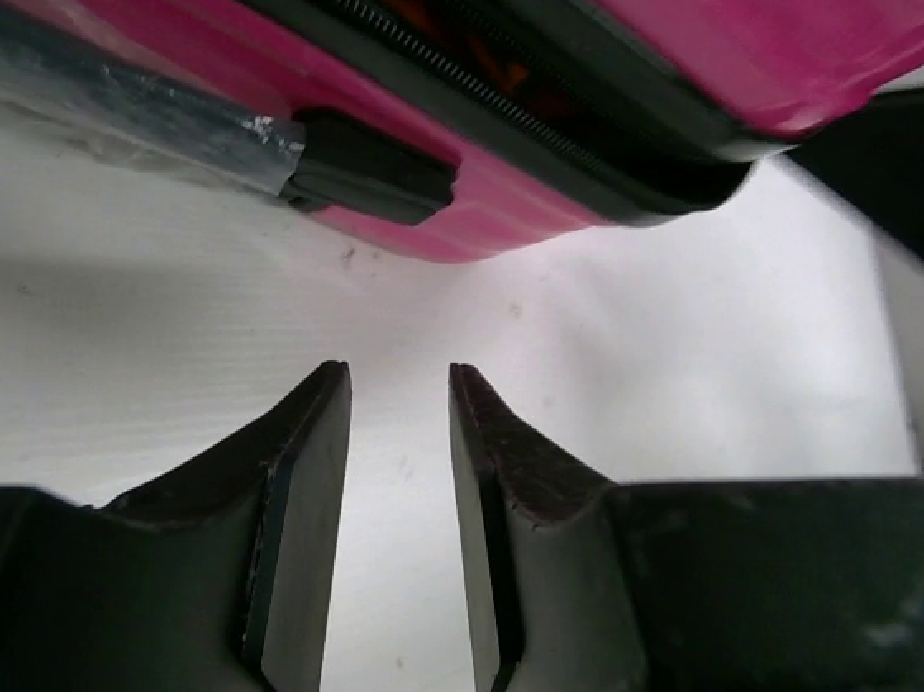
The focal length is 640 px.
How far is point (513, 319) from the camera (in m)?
0.303
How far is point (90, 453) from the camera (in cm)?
18.9
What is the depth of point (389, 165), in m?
0.160
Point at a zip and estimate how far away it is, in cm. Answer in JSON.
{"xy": [387, 23], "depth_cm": 12.4}
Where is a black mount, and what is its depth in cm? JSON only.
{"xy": [371, 164], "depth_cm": 15.9}
